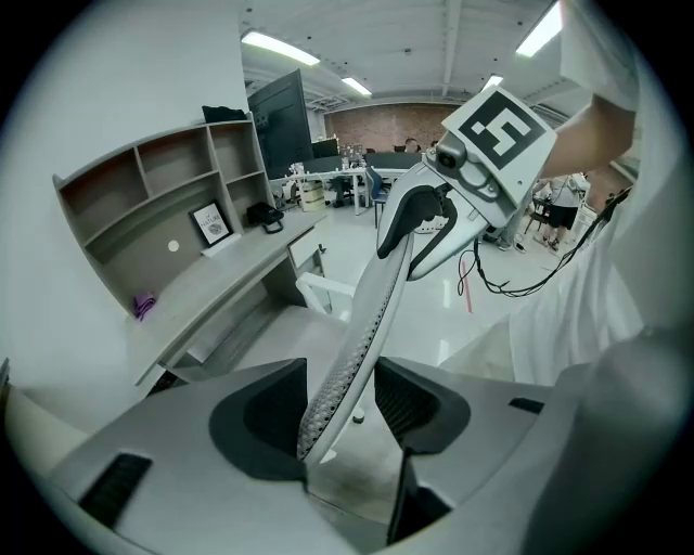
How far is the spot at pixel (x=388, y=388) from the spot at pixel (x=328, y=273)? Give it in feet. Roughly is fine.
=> 5
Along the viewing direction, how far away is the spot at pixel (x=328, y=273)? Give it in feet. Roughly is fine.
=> 5
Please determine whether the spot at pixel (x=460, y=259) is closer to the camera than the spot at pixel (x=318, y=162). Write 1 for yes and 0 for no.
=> 1
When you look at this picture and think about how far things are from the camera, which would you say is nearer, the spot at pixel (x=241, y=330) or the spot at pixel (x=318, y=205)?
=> spot at pixel (x=241, y=330)
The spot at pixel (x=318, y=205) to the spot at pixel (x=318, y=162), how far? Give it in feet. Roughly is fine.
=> 3
